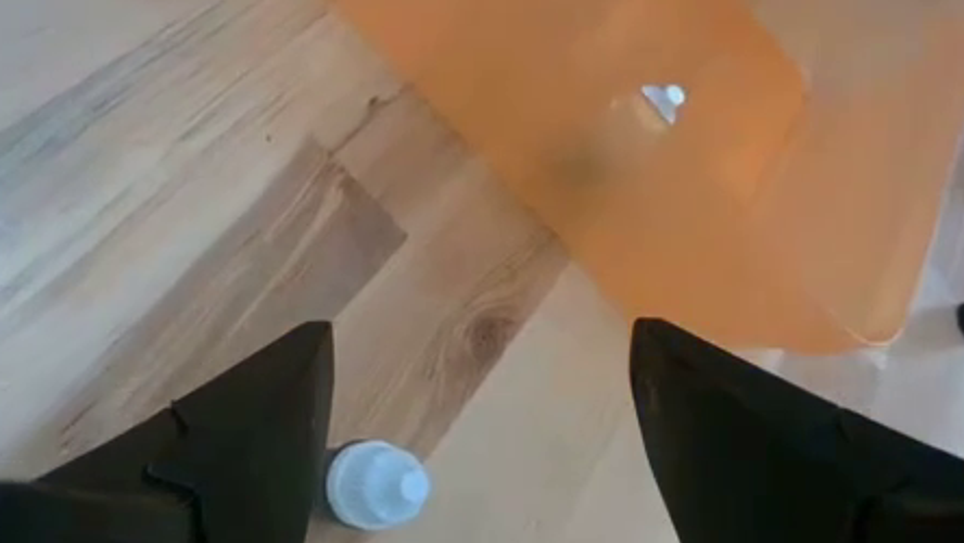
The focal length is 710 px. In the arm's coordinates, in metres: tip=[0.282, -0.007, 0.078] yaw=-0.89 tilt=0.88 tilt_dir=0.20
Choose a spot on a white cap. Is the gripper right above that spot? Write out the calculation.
White cap: at (372, 485)
Spot straight below the gripper: (306, 421)
Offset right in the picture ≈ 0.000 m
Offset up in the picture ≈ -0.017 m
Picture right, in the arm's axes = (cos(yaw), sin(yaw)) = (cos(-0.89), sin(-0.89)) = (0.629, -0.777)
Picture up, in the arm's axes = (-sin(yaw), cos(yaw)) = (0.777, 0.629)
Move = offset right * picture right + offset up * picture up = 0.000 * (0.629, -0.777) + (-0.017) * (0.777, 0.629) = (-0.013, -0.011) m
New position = tip + move = (0.282, -0.007) + (-0.013, -0.011) = (0.269, -0.018) m
Distance to move = sqrt((-0.013)^2 + (-0.011)^2) = 0.017 m
Lined up (within 0.02 m)? 0.017 < 0.02, so yes
